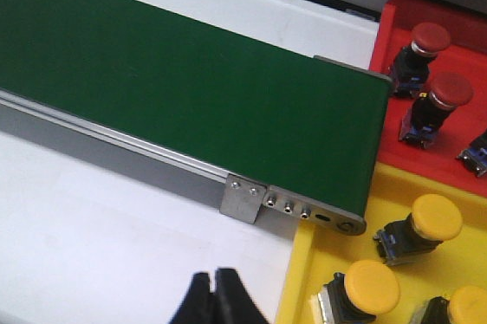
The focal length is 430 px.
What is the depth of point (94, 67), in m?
0.38
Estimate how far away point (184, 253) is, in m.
0.38
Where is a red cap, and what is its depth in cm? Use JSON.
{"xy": [431, 37], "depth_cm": 42.1}
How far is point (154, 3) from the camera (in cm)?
53.3
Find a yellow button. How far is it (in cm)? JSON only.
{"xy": [372, 284], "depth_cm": 29.4}
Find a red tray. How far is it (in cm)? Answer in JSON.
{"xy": [468, 58], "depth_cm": 52.2}
